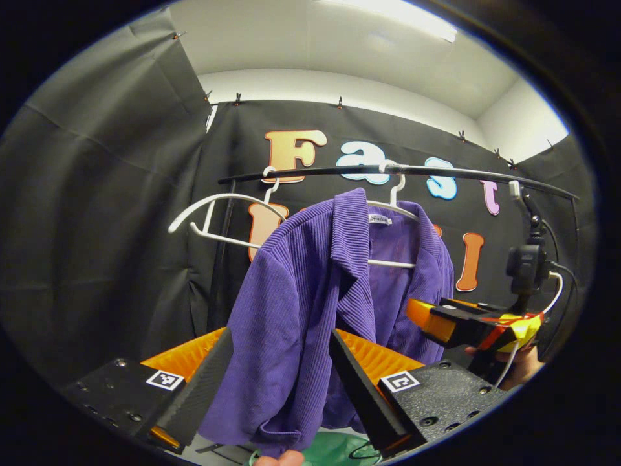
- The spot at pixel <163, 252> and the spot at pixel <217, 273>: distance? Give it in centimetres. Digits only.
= 36.1
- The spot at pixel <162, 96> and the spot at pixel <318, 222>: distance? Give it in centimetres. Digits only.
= 76.0
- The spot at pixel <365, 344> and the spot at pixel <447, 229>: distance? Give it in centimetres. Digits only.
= 86.0
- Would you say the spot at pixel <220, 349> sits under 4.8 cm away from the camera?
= no
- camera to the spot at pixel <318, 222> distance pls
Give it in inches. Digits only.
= 9.4
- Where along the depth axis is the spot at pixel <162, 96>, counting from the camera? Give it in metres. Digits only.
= 0.421
